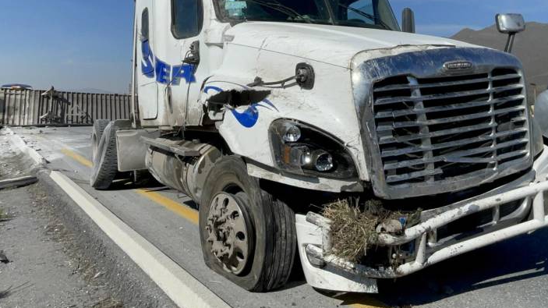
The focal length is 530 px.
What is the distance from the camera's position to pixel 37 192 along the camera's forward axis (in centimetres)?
880

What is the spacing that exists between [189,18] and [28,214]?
394 centimetres

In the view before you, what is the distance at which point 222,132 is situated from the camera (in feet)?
12.5

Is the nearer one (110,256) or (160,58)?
(110,256)

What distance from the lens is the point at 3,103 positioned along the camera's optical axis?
25281mm

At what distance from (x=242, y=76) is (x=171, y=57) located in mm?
1803

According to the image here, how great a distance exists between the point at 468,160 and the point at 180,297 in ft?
6.67

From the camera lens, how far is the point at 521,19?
455cm

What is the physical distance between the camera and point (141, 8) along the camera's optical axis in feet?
21.3

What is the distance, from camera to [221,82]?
3.91 metres

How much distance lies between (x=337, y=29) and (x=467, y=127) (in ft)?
4.72

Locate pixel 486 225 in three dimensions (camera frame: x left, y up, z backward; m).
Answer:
(-1.34, -0.45, -3.30)

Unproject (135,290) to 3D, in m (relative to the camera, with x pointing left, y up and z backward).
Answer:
(1.00, -0.98, -4.00)

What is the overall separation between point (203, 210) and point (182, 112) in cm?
128

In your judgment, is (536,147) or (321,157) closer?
(321,157)

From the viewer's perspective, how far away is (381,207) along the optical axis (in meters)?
3.06

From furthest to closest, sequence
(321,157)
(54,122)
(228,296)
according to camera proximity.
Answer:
(54,122) > (228,296) > (321,157)

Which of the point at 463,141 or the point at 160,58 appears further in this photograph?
the point at 160,58

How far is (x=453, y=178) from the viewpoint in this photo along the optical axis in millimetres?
3223

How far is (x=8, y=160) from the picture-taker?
44.7ft

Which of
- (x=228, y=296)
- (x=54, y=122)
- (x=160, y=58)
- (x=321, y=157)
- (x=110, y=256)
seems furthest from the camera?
(x=54, y=122)

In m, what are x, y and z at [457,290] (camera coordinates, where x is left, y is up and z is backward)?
(-1.24, -0.92, -3.60)

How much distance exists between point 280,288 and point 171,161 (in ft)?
7.56
